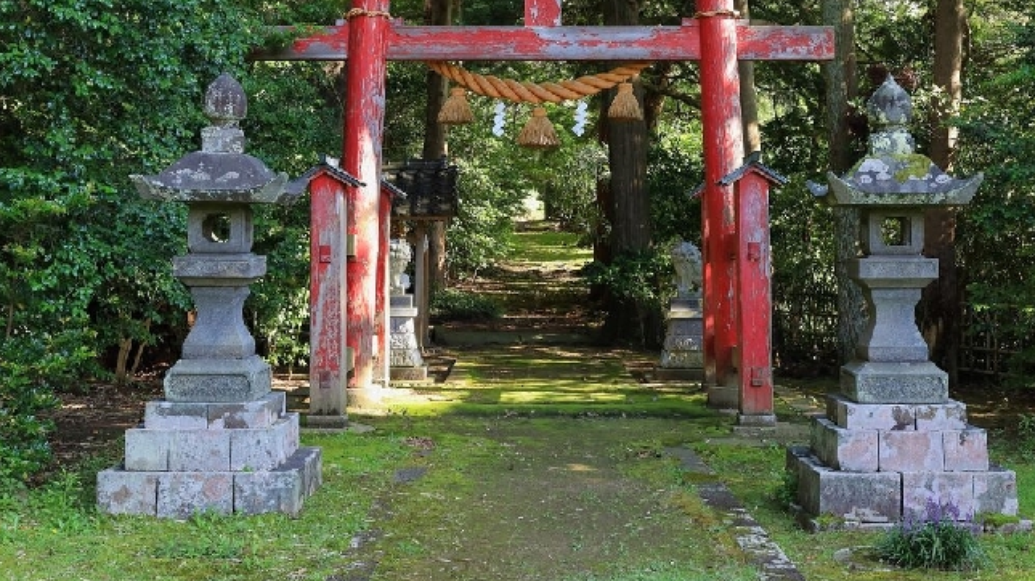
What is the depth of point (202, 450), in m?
6.840
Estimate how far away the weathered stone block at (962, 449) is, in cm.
672.3
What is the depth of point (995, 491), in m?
6.664
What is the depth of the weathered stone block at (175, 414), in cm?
687.7
